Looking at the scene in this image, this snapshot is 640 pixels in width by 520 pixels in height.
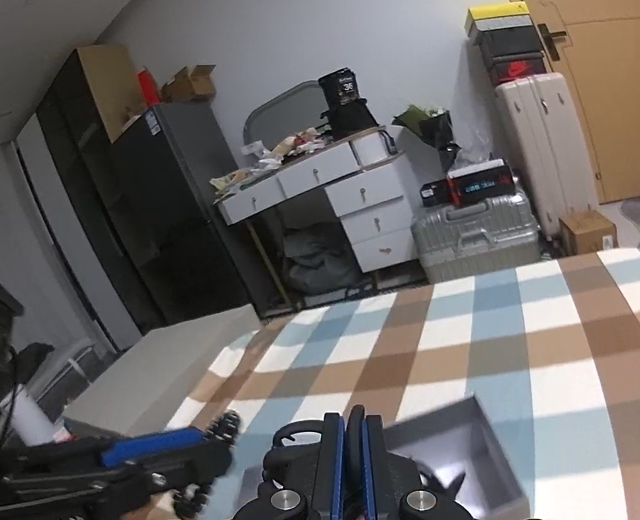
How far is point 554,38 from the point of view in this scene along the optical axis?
1394 millimetres

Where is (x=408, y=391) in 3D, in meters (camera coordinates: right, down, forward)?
(0.088, 0.129, 0.348)

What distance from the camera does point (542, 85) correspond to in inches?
45.03

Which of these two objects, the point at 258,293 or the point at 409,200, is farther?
the point at 258,293

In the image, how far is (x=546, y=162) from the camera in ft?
4.11

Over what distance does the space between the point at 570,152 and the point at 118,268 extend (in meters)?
2.89

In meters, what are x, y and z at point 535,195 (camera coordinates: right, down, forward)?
(0.851, -0.295, 1.318)

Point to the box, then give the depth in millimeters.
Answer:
[477, 453], 226 millimeters

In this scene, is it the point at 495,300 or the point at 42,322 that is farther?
the point at 42,322

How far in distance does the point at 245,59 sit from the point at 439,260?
1.69m

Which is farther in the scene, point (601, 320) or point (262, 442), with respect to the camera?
point (262, 442)

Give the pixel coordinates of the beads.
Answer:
(228, 426)

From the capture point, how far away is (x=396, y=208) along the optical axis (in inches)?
64.49

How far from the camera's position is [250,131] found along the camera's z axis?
2162 mm

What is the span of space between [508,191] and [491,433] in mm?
1214

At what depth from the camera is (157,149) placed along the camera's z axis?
192.1cm

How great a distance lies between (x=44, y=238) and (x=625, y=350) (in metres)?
3.62

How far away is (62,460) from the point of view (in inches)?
5.43

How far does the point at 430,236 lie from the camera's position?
1371 millimetres
